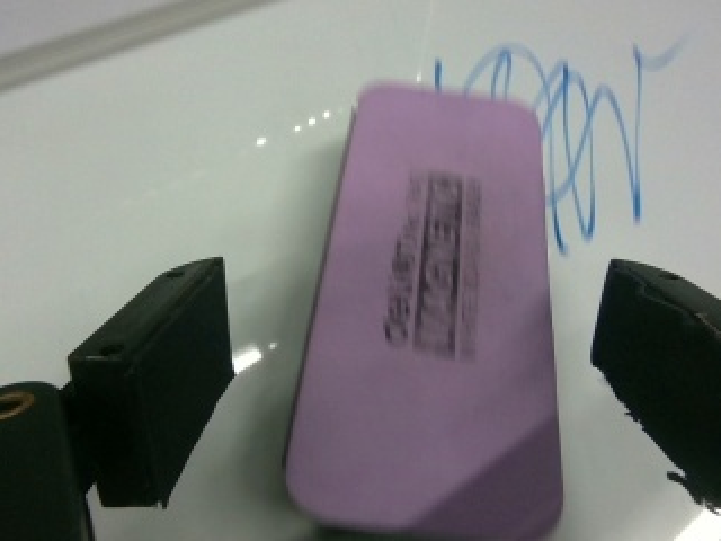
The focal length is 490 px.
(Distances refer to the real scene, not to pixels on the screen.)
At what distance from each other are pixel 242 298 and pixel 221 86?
0.275 feet

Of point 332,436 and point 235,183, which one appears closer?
point 332,436

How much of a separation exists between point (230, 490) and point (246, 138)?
107mm

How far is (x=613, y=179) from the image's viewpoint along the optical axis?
6.36 inches

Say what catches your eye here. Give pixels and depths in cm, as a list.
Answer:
- purple eraser [435, 305]: 10.5 cm
- blue scribble [577, 147]: 16.8 cm

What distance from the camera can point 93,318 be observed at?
12.9 cm

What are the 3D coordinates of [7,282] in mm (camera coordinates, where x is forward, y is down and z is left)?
(133, 3, 96)

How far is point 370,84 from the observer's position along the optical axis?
17.8 centimetres

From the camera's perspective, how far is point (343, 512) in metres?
0.09

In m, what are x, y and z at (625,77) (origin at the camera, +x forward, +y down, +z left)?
(0.187, -0.075, -0.103)

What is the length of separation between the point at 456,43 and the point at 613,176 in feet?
0.26

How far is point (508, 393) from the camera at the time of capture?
0.316 feet

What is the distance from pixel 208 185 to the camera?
0.498ft

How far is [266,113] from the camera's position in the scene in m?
0.17

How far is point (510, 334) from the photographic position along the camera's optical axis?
0.10m

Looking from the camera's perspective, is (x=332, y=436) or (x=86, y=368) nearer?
(x=86, y=368)

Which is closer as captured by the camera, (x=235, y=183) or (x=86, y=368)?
(x=86, y=368)

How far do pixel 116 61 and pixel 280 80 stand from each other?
5.9 cm
